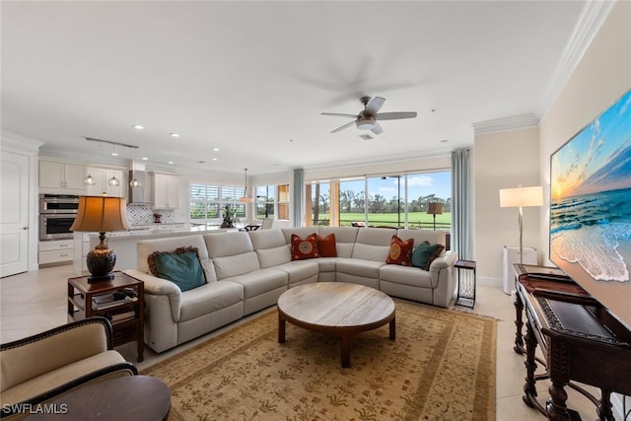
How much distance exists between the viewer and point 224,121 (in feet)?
12.8

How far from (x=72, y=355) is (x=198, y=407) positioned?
795 mm

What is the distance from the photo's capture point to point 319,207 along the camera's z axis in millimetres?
8336

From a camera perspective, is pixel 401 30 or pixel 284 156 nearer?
pixel 401 30

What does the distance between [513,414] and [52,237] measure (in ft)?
26.3

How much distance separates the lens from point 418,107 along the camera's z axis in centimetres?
338

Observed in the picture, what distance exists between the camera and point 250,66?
7.92ft

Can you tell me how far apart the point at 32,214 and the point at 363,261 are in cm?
666

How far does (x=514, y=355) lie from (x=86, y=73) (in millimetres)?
4828

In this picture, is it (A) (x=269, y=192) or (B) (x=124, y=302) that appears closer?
(B) (x=124, y=302)

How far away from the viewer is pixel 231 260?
3373 mm

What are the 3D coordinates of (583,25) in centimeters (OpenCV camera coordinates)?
(195, -135, 183)

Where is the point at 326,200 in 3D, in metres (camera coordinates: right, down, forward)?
(0.37, -0.32, 8.14)

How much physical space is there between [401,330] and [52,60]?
426cm

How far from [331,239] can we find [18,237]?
6020mm

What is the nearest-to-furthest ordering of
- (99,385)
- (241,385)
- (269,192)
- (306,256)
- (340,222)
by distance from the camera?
(99,385), (241,385), (306,256), (340,222), (269,192)

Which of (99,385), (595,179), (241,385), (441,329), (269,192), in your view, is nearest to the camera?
(99,385)

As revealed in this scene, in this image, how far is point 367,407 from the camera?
1.63m

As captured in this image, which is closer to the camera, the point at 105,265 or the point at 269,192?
the point at 105,265

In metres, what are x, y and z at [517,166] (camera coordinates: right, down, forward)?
(3.05, -0.67, 3.81)

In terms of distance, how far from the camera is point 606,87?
5.35 ft

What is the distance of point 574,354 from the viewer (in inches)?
44.0

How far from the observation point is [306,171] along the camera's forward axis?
8227 millimetres
